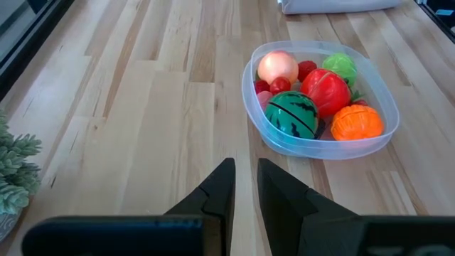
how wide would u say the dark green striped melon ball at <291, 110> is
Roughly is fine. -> Looks like 6 centimeters.
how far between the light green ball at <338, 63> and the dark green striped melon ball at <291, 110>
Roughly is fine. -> I'd say 11 centimeters.
